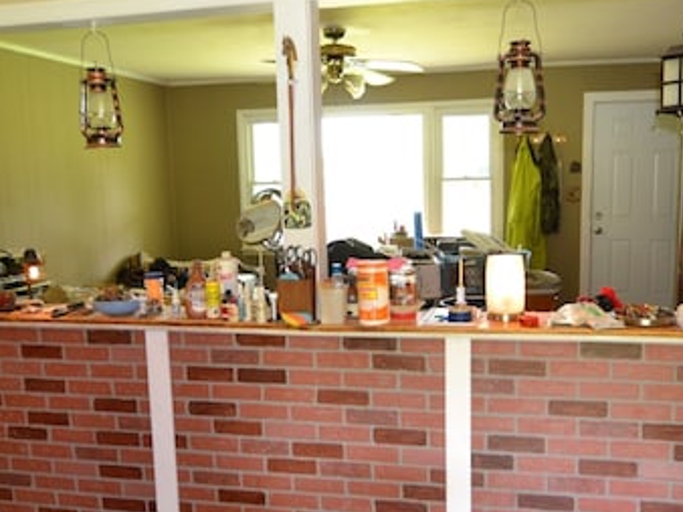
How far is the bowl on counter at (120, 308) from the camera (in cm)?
239.6
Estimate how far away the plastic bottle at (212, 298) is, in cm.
235.0
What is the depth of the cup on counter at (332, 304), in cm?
219.5
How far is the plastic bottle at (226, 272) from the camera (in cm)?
240.6
